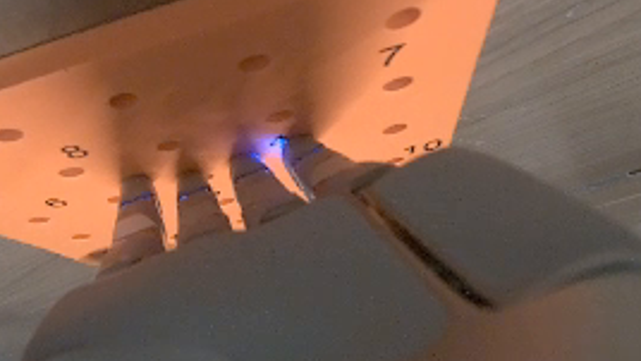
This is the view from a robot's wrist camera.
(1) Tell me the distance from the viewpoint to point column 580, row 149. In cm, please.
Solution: 23.2 centimetres
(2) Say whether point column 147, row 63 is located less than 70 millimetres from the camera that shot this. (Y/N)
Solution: N
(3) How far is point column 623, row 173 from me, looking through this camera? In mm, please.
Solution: 272 millimetres
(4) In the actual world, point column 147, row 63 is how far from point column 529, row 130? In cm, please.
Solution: 14.6 centimetres
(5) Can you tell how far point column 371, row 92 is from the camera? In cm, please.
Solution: 12.9 centimetres
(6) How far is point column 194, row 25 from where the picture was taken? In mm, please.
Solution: 96 millimetres
